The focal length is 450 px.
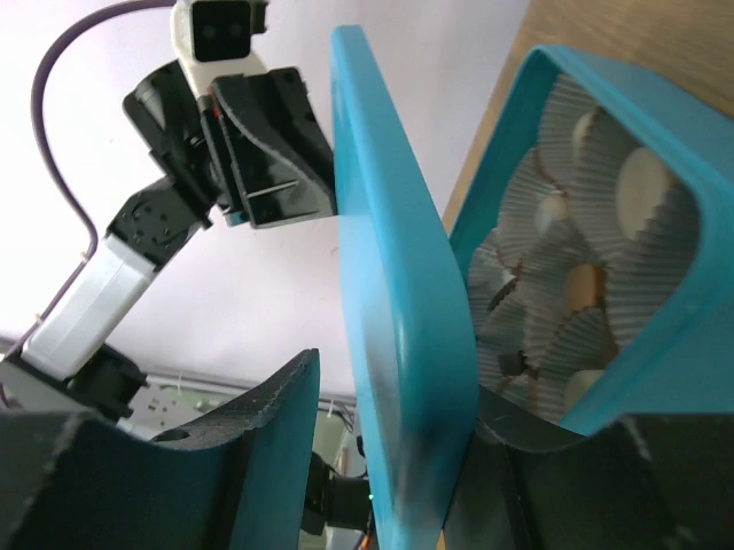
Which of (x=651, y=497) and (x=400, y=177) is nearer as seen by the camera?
(x=651, y=497)

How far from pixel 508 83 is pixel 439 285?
406 mm

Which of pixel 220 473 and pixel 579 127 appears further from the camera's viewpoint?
pixel 579 127

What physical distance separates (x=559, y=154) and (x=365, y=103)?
0.155 meters

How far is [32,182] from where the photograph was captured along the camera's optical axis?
22.61 inches

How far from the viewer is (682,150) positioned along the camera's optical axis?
12.3 centimetres

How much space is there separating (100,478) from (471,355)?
0.191 feet

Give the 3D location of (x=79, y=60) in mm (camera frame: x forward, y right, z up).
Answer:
(495, -330, 233)

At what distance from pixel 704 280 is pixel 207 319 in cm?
70.1

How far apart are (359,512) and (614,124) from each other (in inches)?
20.41

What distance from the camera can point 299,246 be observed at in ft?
2.061

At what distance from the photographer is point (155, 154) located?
374 millimetres

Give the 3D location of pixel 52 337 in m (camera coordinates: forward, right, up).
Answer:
(0.436, -0.320, -0.066)

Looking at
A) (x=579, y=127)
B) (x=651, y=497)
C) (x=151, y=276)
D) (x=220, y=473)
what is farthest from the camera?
(x=151, y=276)

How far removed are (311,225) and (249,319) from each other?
0.209m

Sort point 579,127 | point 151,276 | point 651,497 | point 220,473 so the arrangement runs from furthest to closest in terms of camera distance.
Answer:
point 151,276 > point 579,127 > point 220,473 > point 651,497

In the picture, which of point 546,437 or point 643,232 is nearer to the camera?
point 546,437

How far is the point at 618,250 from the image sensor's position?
0.618 feet

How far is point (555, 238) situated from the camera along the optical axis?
23.2 centimetres

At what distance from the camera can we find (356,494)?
0.557 metres

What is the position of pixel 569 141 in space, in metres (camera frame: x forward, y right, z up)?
(0.242, 0.102, 0.069)

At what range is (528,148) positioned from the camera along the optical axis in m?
0.279

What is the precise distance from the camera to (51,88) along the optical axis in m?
0.511
